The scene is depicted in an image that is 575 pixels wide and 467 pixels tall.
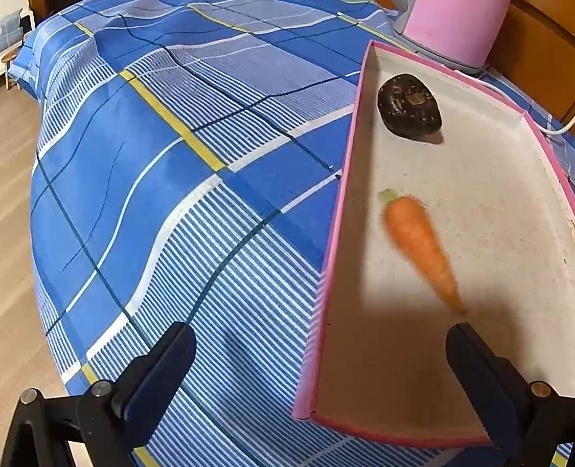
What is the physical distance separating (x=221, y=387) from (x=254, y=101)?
178 millimetres

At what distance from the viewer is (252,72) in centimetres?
22.4

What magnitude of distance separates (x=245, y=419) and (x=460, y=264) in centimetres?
13.7

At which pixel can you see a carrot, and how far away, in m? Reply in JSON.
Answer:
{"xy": [423, 249], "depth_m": 0.131}

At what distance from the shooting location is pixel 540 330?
0.120 metres

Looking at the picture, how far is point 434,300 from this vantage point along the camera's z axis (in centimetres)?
12.5

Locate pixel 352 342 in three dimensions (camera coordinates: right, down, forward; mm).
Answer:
(25, 43, 110)

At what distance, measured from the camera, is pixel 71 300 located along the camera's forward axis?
161 mm

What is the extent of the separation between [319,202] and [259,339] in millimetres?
71

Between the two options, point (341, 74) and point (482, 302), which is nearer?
point (482, 302)

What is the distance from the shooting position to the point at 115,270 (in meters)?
0.165

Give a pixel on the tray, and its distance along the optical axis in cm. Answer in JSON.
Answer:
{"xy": [563, 183], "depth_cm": 16.7}

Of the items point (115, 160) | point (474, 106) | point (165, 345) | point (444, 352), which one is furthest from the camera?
point (474, 106)

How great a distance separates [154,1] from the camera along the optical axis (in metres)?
0.361

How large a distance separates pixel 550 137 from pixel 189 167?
0.452m

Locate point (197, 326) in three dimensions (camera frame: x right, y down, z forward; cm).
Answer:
(-4.5, 4.6, 13.9)

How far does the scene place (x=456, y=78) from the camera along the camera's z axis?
235mm

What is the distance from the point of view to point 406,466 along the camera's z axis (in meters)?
0.100

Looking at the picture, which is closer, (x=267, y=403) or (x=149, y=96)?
(x=267, y=403)
